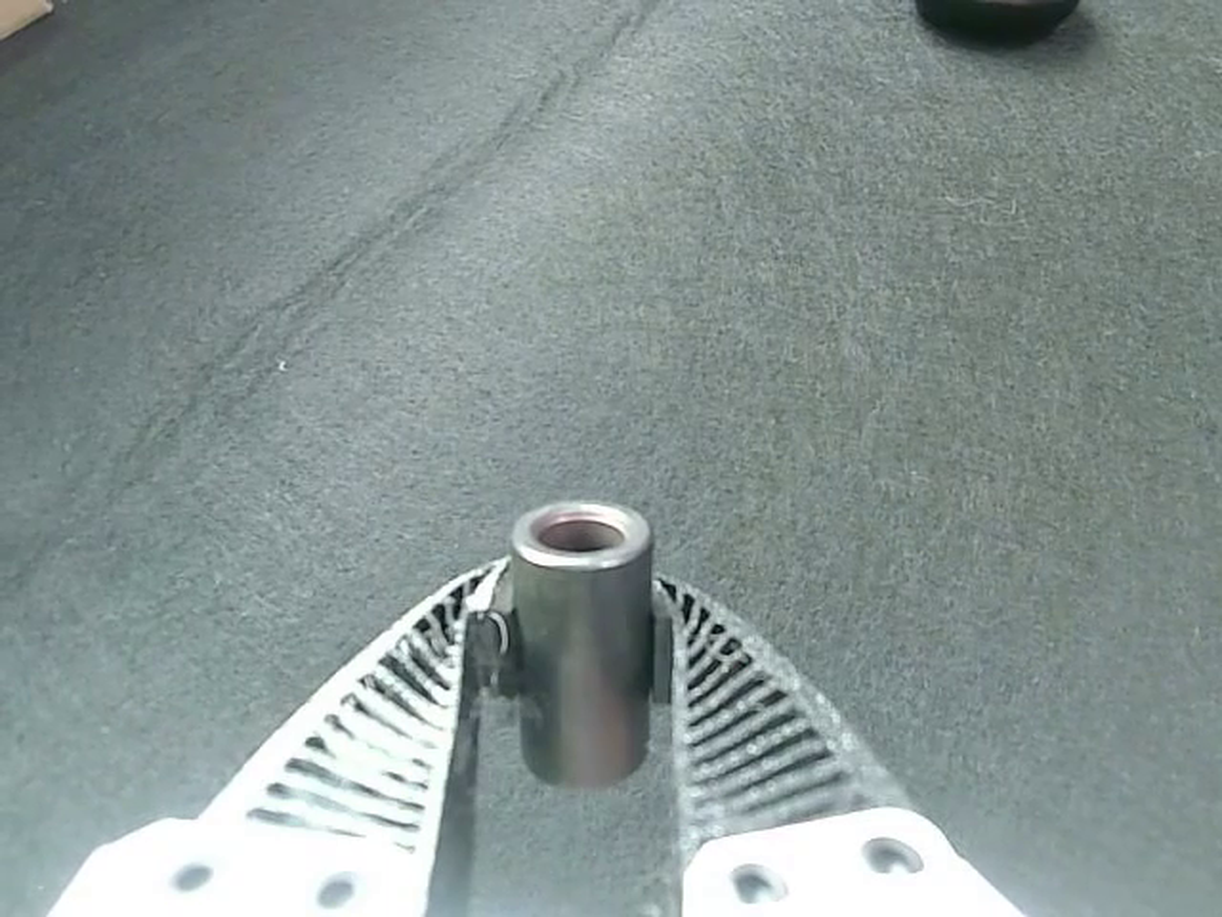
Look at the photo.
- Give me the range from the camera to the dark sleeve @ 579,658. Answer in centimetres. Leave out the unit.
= 12.2
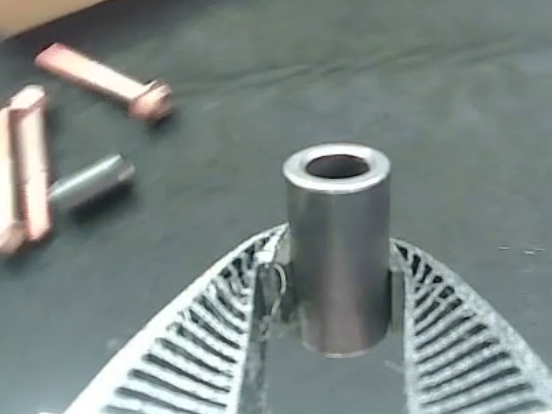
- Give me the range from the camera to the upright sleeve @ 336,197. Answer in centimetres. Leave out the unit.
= 11.5
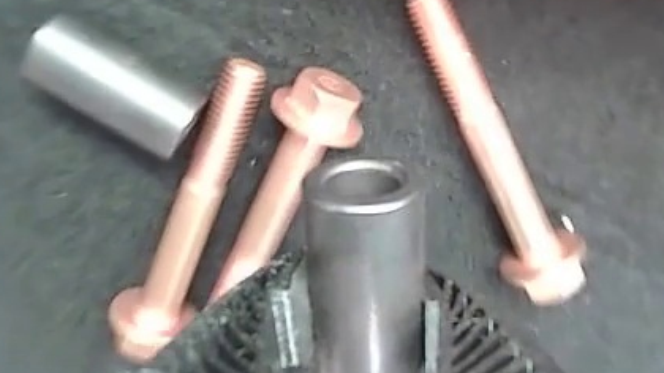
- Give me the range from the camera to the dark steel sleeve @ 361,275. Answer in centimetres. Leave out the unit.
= 11.8
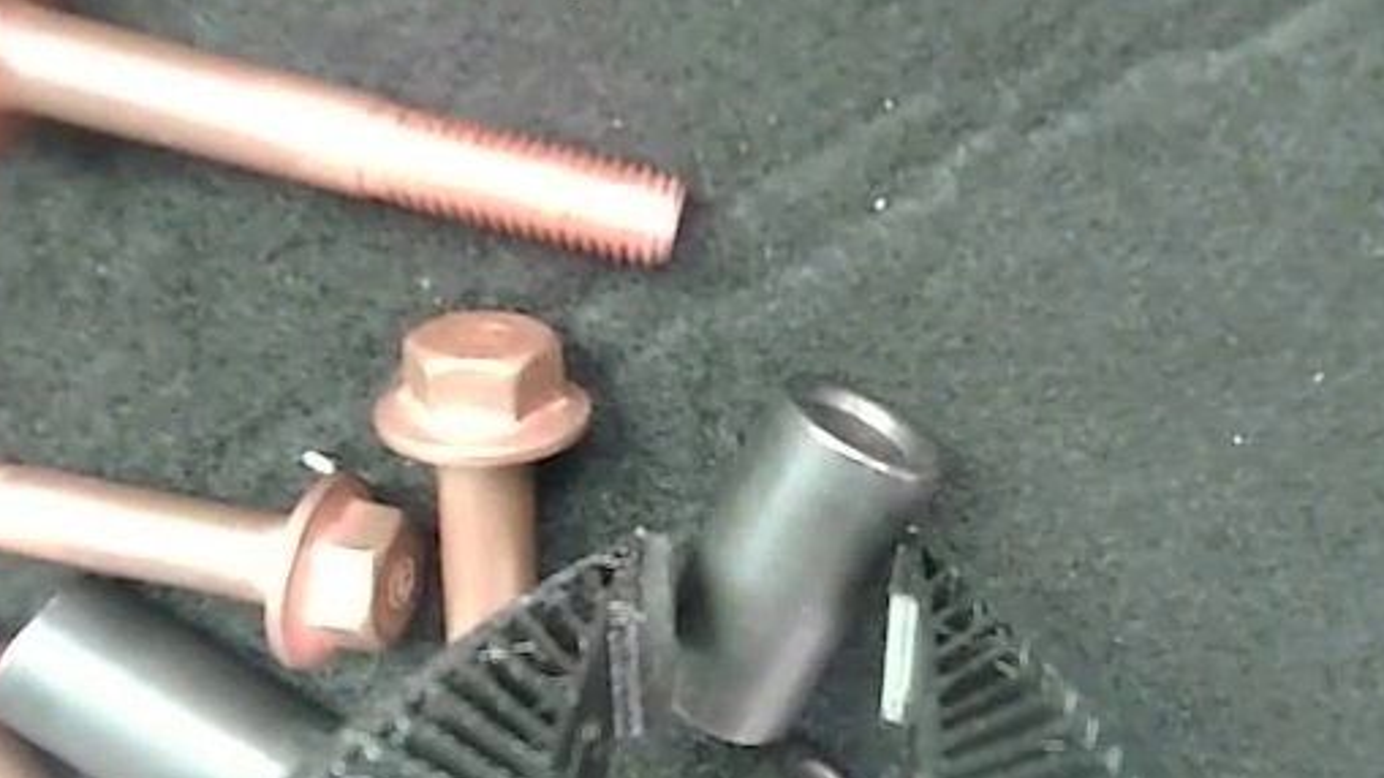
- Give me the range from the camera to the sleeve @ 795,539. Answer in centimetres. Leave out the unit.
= 13.4
